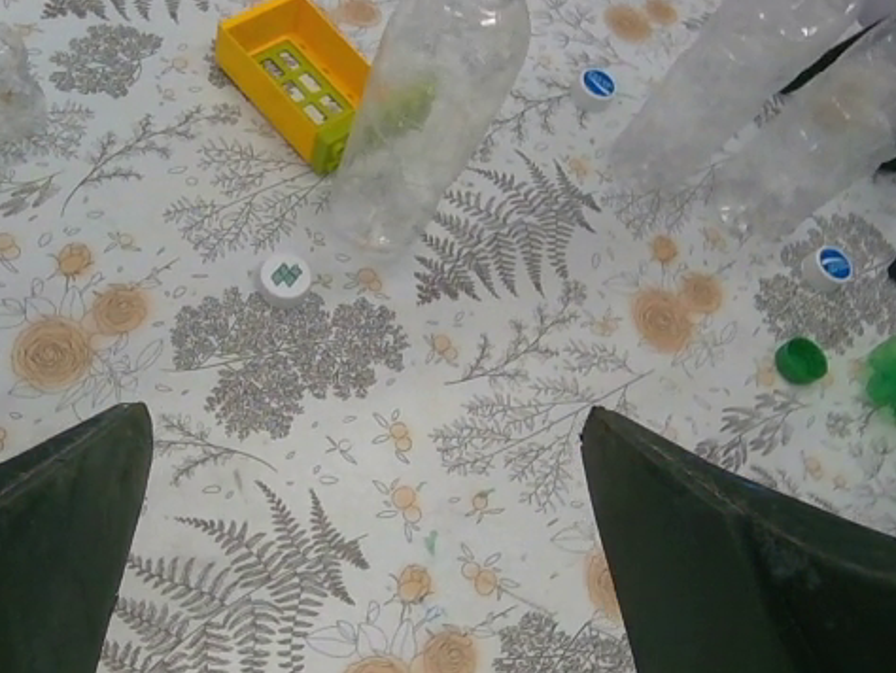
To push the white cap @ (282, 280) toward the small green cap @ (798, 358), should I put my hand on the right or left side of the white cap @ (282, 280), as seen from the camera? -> Left.
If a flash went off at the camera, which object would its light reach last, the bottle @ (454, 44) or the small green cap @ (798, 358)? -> The small green cap.
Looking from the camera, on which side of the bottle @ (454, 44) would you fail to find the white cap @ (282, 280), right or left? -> Right.
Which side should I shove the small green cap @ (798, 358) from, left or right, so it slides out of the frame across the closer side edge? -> Left.
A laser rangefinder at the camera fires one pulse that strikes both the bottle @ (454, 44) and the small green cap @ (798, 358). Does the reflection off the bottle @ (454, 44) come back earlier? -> Yes.
